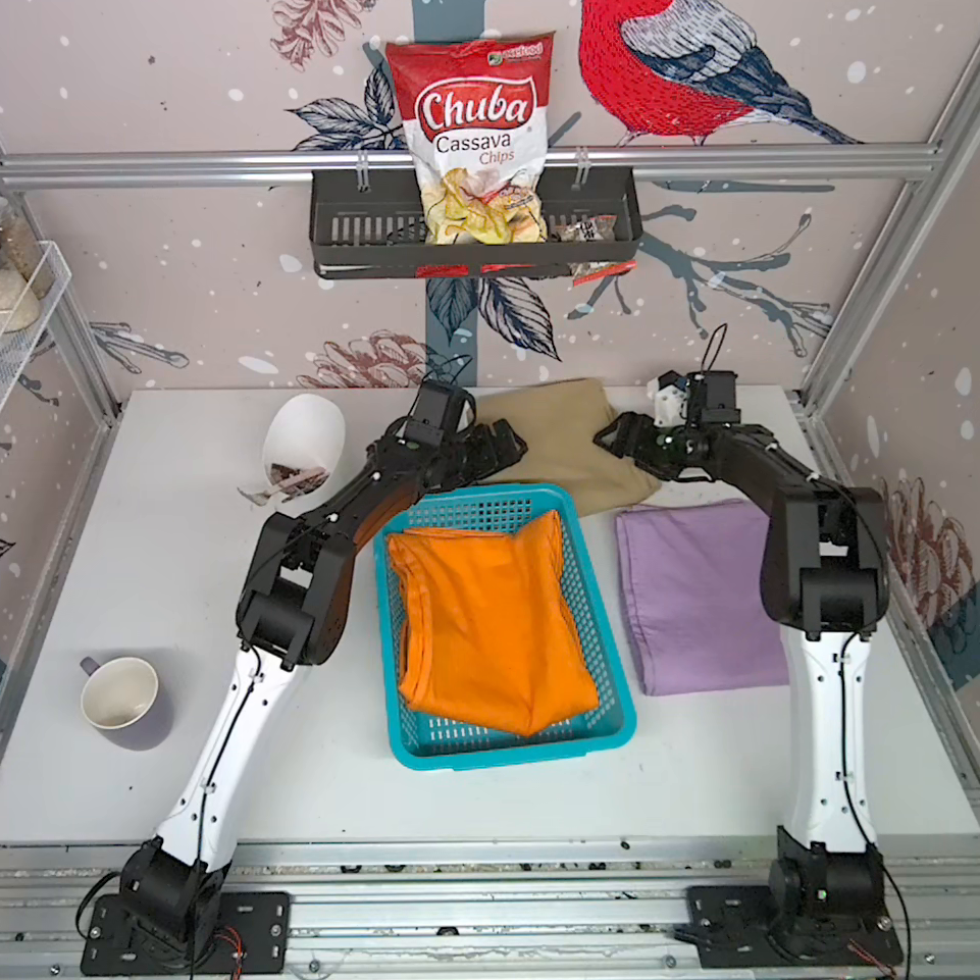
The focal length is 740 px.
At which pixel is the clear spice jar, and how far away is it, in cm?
(23, 247), 87.1 cm
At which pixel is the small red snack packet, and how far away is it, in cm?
(619, 267), 91.8 cm
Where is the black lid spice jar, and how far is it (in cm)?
(4, 303), 84.4 cm
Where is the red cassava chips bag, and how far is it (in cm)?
(479, 167), 85.4 cm
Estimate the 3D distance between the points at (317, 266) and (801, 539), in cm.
62.0
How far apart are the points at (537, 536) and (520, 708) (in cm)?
21.1
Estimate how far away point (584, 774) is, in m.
0.852
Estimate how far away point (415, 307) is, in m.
1.165
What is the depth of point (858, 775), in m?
0.661
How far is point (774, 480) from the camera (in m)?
0.738
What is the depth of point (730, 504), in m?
1.077
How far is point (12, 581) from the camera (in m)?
1.019
